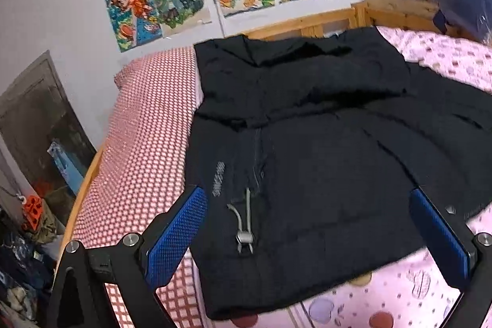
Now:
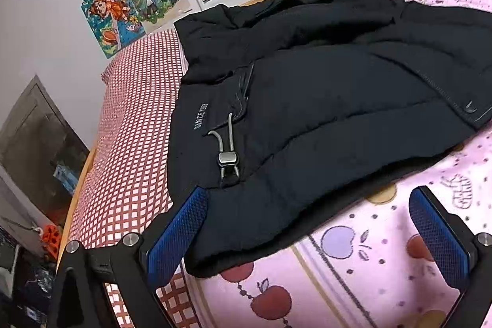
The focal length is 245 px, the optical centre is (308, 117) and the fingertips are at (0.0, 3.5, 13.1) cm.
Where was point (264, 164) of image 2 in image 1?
[276, 248]
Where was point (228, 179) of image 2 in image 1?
[243, 252]
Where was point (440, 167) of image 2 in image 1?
[411, 260]
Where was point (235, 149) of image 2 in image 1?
[251, 229]
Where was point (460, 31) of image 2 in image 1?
[464, 117]
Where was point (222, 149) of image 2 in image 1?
[241, 228]
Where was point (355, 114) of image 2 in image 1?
[355, 217]
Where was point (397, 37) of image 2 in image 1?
[403, 118]
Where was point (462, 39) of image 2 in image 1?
[463, 129]
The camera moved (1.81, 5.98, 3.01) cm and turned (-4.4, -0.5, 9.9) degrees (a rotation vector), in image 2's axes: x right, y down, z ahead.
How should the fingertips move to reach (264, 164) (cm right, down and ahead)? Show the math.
In image 1: (276, 248)
Lens distortion: too large to triangulate
Estimated depth ≈ 13.8 cm
Right of the camera = (x - centre x) * depth / focal length = (264 - 308) * 13.8 / 245 = -2.5 cm
Down from the camera = (y - centre y) * depth / focal length = (164 - 117) * 13.8 / 245 = 2.6 cm
Offset = (right, down, depth) - fingertips = (-2.5, 2.6, 13.8) - (0.0, 3.5, 13.1) = (-2.5, -0.9, 0.7) cm
Between the fingers? maybe
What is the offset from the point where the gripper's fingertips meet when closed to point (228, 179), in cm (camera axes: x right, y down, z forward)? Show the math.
In image 1: (243, 252)
Lens distortion: too large to triangulate
Estimated depth ≈ 13.6 cm
Right of the camera ≈ -4.7 cm
Down from the camera ≈ 3.7 cm
Offset = (right, down, depth) - fingertips = (-4.7, 3.7, 13.6) - (0.0, 3.5, 13.1) = (-4.7, 0.2, 0.5) cm
Between the fingers? maybe
